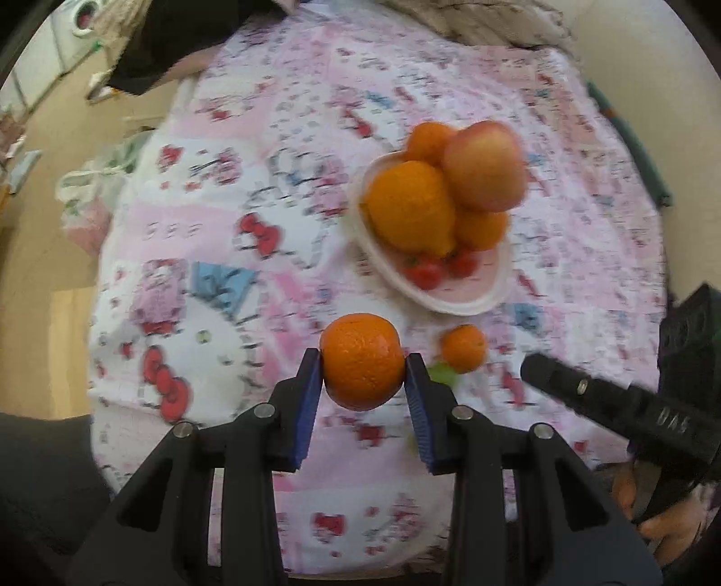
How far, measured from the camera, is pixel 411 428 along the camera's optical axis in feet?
0.687

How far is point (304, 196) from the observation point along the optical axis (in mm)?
251

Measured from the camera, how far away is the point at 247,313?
19.7 centimetres

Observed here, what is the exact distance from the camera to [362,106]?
32.8 cm

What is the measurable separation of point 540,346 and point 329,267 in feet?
0.884

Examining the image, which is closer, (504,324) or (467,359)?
(467,359)

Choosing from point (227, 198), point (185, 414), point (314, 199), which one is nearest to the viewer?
point (185, 414)

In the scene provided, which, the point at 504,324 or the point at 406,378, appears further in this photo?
the point at 504,324

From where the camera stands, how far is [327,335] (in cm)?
11.8

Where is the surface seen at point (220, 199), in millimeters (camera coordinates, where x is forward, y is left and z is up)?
(219, 128, 81)

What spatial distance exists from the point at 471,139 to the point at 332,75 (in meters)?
0.295

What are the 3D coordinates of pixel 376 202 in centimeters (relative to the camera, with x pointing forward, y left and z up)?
(22.7, -1.2, 7.3)

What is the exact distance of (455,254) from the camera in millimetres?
268

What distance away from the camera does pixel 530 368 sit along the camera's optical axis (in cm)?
13.5

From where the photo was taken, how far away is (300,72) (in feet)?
1.021

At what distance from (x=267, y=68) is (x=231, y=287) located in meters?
0.333

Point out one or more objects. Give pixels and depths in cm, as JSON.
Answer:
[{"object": "orange", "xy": [362, 367], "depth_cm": 10.7}]

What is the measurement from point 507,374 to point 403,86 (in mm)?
470
